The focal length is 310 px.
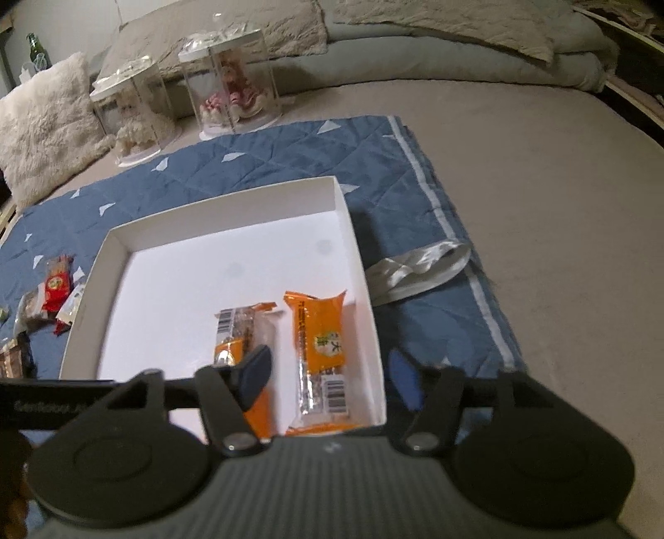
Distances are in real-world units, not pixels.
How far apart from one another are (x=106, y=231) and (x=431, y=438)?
54.5 cm

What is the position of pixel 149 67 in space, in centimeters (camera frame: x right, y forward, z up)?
(-40.8, 47.3, 47.7)

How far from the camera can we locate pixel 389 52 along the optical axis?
0.642 m

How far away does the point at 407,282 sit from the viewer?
29.3 cm

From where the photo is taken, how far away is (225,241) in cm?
36.0

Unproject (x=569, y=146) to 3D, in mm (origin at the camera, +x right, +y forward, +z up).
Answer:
(503, 463, 286)

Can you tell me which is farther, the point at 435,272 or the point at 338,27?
the point at 338,27

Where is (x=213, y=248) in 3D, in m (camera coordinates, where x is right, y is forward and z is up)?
(-0.144, 0.355, 0.039)

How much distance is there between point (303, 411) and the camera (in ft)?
0.695

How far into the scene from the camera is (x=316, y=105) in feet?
2.062

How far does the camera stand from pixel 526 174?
0.407m

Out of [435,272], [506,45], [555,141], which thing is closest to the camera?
[435,272]

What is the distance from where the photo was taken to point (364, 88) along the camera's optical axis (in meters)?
0.675

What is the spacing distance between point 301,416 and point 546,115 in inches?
33.04

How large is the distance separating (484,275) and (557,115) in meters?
0.649

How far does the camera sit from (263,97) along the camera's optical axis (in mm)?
555

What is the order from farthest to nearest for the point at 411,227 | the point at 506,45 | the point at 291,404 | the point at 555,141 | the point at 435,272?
the point at 506,45 > the point at 555,141 > the point at 411,227 > the point at 435,272 > the point at 291,404

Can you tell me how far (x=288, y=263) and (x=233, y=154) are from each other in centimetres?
26.9

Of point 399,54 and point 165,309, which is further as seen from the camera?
point 399,54

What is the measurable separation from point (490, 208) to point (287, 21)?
0.689 meters

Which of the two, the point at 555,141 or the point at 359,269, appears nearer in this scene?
the point at 359,269

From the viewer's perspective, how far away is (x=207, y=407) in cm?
6.8

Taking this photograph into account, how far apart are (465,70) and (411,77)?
0.173 metres
